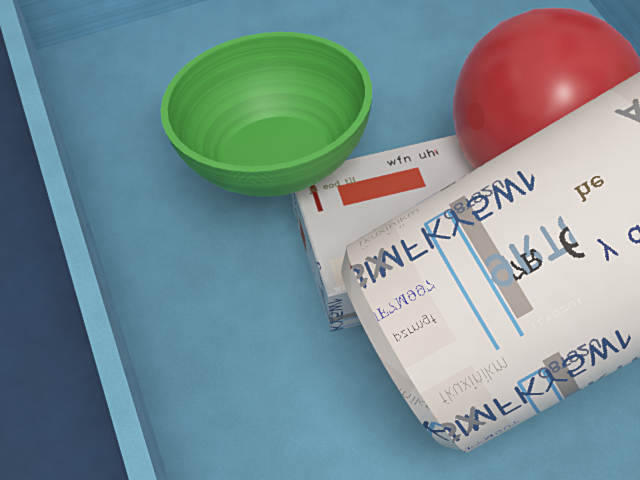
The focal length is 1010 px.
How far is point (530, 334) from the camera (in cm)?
32.2
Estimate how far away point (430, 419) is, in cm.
33.4
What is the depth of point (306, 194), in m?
0.435
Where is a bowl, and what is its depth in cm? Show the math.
Position in the image: (268, 112)
Edge pixels: (161, 114), (369, 114)
Apparent size = 369 - 161 = 208 px
Real size ≈ 8.7 cm
Distance from the camera = focal length * real size / apparent size = 1010 * 8.7 / 208 = 42.2 cm
